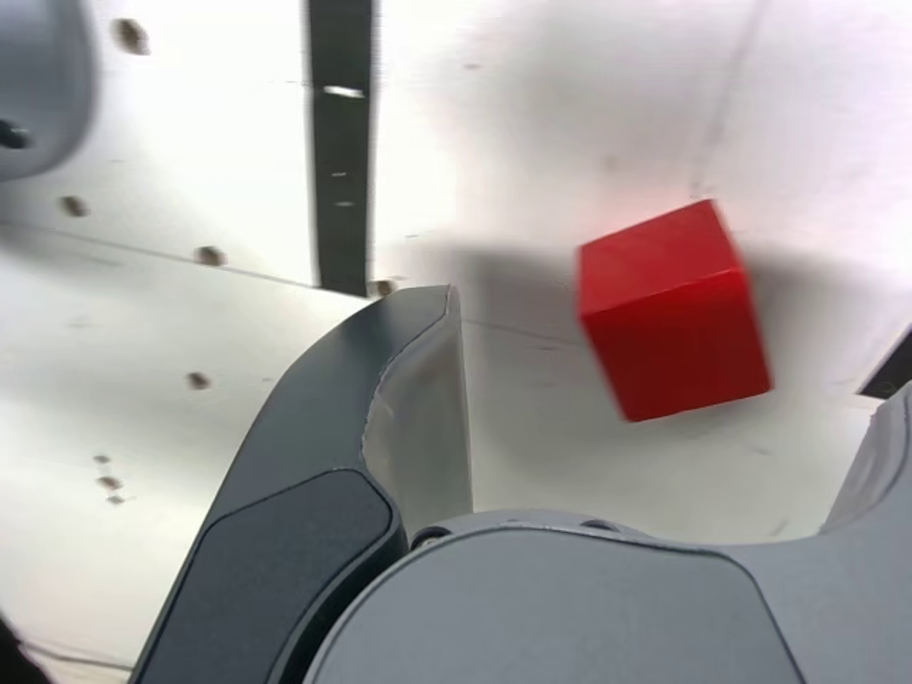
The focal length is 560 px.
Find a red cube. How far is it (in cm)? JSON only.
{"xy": [666, 312], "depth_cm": 13.7}
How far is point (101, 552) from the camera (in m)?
0.357
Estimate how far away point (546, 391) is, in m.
0.209
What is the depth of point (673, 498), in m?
0.233
